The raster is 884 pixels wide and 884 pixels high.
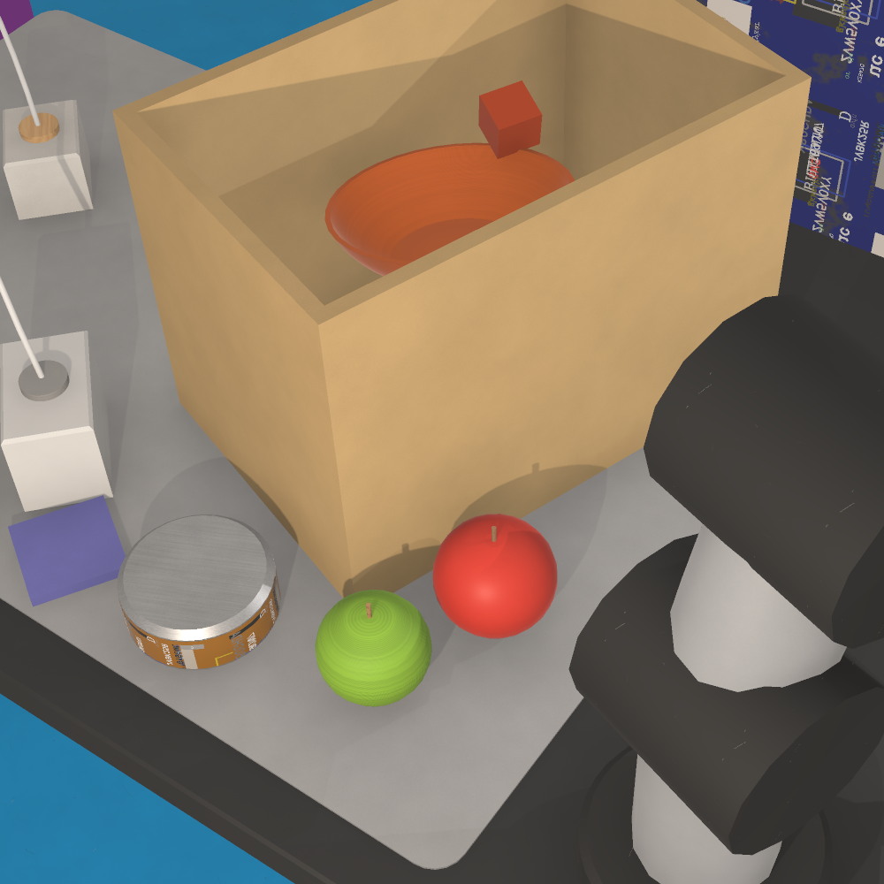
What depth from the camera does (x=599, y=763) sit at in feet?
2.720

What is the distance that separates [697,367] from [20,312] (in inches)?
23.96

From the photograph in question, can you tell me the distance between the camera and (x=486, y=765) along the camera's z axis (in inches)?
32.66

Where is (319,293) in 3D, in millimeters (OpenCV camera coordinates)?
(-76, -92, 1009)

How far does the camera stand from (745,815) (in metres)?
0.627

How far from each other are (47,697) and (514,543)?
26.2 centimetres

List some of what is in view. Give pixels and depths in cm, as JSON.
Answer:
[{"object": "bowl", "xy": [434, 200], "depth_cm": 95.2}, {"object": "block", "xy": [509, 119], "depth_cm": 91.7}]

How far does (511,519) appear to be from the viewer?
2.833 feet

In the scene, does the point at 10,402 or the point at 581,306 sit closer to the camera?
the point at 581,306

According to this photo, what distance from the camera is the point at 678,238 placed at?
2.813 ft

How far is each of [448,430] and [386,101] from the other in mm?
219

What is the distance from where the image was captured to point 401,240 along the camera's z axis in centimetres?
93.5

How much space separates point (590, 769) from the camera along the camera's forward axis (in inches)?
32.56

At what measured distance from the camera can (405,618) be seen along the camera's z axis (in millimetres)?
830

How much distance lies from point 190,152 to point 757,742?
45.5 centimetres

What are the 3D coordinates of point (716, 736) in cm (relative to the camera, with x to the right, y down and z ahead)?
(10.5, 11.3, 62.5)

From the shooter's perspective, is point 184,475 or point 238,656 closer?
point 238,656

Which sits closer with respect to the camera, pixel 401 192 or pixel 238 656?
pixel 238 656
